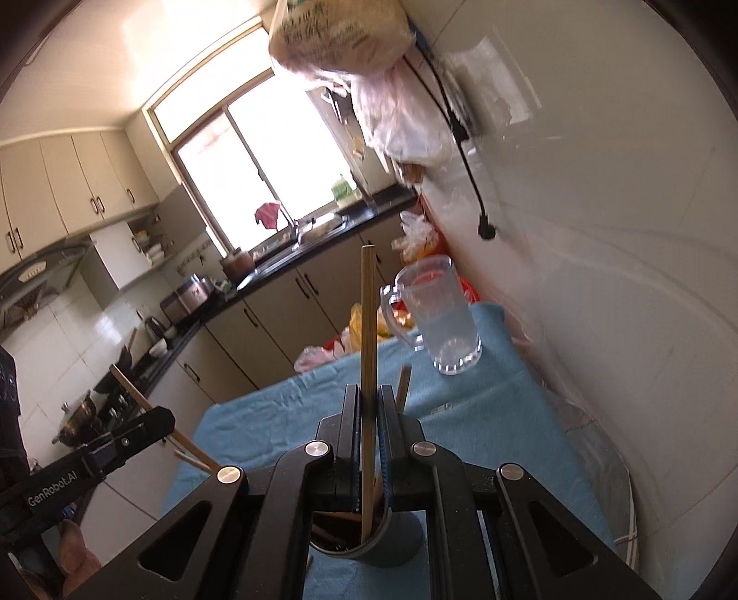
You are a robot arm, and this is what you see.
Q1. Which one's nearer, the point at (163,215) or the point at (324,507)?
A1. The point at (324,507)

Q2. Compared with the point at (487,387), is the point at (383,285) closer to the camera? Answer yes or no.
A2. No

Q3. Work out how far the point at (144,434) is from the camera's viewpoint.
A3. 4.6 in

Q4. How far does the point at (342,103) lie from the point of view of this shot?
A4. 42.9 in

